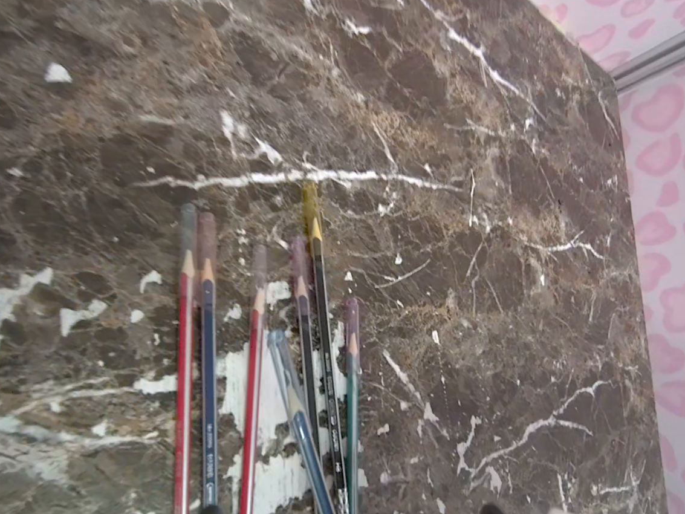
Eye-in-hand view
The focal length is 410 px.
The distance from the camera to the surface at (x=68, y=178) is 20.1 centimeters.
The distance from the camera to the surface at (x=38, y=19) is 20.9 centimeters.
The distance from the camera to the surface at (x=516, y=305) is 40.5 centimeters.
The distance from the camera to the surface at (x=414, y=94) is 37.2 centimeters.
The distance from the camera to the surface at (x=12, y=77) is 19.7 centimeters.
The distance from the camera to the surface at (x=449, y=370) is 33.1 centimeters.
